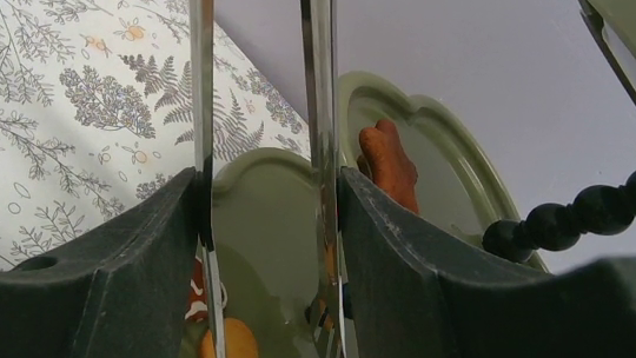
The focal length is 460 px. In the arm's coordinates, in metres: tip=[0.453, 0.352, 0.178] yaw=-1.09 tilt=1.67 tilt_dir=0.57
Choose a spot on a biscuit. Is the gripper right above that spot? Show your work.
Biscuit: at (240, 339)
Spot straight below the gripper: (74, 328)
Error right in the image ≈ 0.097 m
Error up in the image ≈ 0.018 m, after correcting for the viewing angle (in raw pixels, the point is below the landing spot)
Image right, in the arm's axes = (cos(yaw), sin(yaw)) = (cos(-1.09), sin(-1.09)) = (0.462, -0.887)
Image up, in the arm's axes = (-sin(yaw), cos(yaw)) = (0.887, 0.462)
Move = error right · image right + error up · image up = 0.097 · (0.462, -0.887) + 0.018 · (0.887, 0.462) = (0.061, -0.078) m
Target = tip + move = (0.453, 0.352) + (0.061, -0.078) = (0.514, 0.274) m
Distance to move = √(0.061² + (-0.078)²) = 0.099 m
Lined up (within 0.02 m)? 0.099 ≥ 0.02, so no
